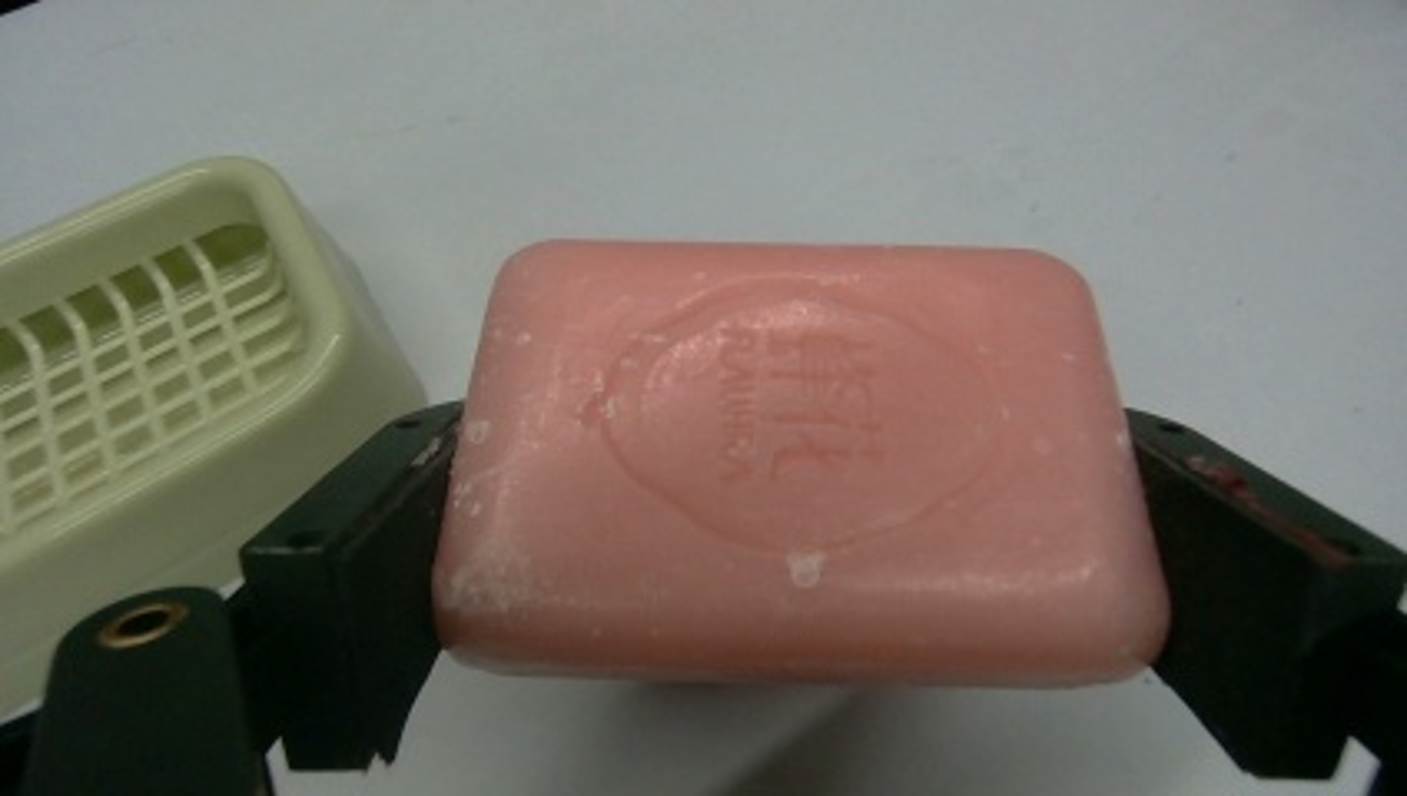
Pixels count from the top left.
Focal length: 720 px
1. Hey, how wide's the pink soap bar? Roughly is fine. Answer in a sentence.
Side to side, the width of the pink soap bar is about 5 centimeters.
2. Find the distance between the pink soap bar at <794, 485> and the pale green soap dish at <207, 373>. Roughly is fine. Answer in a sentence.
The 3D distance between the pink soap bar at <794, 485> and the pale green soap dish at <207, 373> comes to 14 centimeters.
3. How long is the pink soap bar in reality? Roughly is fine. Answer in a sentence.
The longest side of the pink soap bar is approximately 7 centimeters.
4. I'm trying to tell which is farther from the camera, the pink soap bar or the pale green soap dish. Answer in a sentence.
Comparing how far the pink soap bar and the pale green soap dish are from the camera, the farther is the pale green soap dish.
